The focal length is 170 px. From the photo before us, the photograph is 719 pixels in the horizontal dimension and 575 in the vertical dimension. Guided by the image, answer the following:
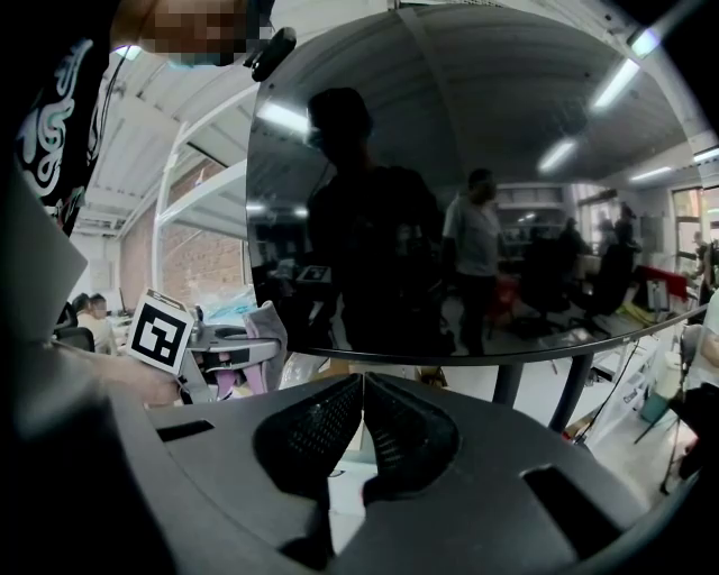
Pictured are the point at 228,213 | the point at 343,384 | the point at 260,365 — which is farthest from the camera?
the point at 228,213

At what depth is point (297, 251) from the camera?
9.24 inches

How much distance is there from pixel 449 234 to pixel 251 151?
14.70 inches

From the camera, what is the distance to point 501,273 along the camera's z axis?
0.523 ft

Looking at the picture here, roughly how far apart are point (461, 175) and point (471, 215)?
47 mm

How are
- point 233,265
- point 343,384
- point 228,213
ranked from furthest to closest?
point 233,265, point 228,213, point 343,384

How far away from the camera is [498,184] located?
0.143 m

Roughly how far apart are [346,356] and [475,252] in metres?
0.218

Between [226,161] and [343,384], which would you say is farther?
[226,161]

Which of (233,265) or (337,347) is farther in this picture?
(233,265)

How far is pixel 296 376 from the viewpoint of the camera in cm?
36.2

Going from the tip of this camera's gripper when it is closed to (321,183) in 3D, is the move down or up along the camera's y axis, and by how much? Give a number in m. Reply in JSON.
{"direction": "up", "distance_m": 0.195}

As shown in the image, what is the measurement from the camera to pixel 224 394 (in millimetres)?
179

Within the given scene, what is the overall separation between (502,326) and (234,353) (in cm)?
32.8

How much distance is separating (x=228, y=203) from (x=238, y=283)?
0.706 m

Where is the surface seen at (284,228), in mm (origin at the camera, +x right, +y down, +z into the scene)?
(-116, -90, 235)

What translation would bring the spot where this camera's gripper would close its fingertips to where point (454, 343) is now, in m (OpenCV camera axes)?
(0.122, 0.015, 0.082)

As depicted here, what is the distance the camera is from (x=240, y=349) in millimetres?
179

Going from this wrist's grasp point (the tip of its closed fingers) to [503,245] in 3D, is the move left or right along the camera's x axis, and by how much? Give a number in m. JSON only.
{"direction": "right", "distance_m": 0.166}

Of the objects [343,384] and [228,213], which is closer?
[343,384]

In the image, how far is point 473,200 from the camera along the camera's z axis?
0.513 feet

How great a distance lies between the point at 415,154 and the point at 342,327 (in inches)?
9.52

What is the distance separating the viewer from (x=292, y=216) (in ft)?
0.747

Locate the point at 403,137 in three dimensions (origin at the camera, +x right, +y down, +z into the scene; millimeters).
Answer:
(52, -184, 163)

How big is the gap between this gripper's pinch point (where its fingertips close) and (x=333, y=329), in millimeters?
136

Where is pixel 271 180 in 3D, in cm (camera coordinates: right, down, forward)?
(-14.7, -17.6, 23.0)

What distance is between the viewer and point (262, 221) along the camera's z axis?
0.247 m
